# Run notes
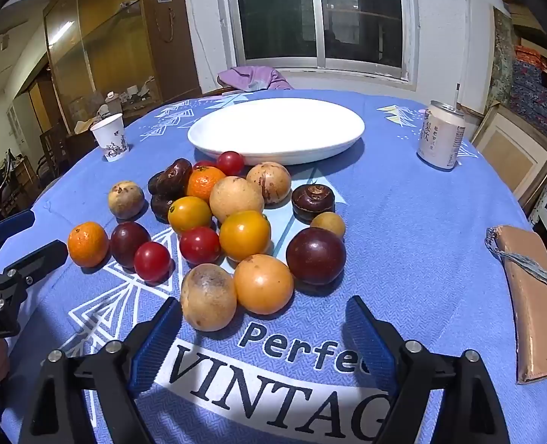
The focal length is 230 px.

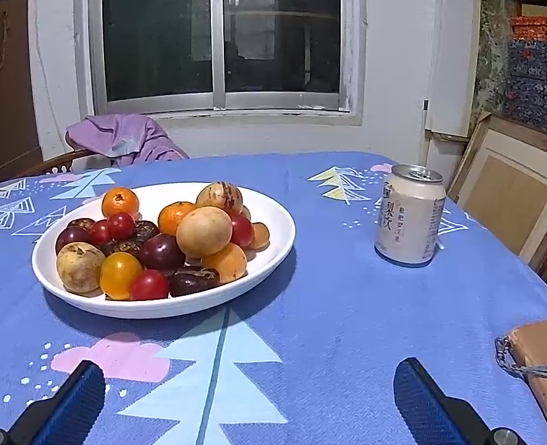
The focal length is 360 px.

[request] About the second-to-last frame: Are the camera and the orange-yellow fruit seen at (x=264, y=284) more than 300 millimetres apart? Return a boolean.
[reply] False
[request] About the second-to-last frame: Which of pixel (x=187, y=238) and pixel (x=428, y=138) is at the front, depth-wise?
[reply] Pixel (x=187, y=238)
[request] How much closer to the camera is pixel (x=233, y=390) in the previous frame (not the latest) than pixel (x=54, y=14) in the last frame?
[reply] 1018 millimetres
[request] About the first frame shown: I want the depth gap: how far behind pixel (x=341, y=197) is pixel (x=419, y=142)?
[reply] 53 millimetres
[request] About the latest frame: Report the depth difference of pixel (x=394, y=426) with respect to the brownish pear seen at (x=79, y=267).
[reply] -80 millimetres
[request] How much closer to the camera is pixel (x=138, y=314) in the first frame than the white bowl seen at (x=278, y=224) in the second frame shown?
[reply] 222 millimetres
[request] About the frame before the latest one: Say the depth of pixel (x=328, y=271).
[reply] 134 millimetres
